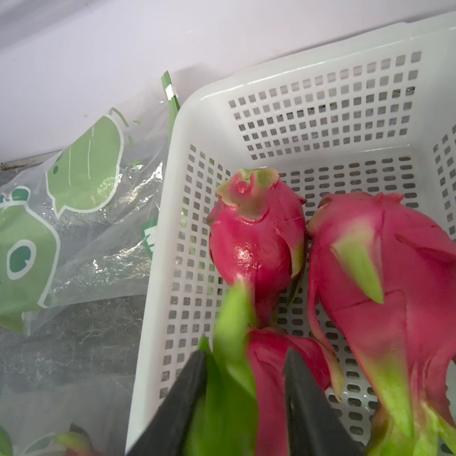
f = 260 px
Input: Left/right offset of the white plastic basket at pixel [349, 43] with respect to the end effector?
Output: right: 8.2 centimeters
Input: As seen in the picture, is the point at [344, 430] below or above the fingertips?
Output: below
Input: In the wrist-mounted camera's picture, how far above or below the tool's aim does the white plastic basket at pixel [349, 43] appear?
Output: up: 11.5 centimeters
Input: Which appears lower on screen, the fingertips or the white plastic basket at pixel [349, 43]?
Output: the fingertips
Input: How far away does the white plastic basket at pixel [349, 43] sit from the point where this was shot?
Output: 20.1 centimeters
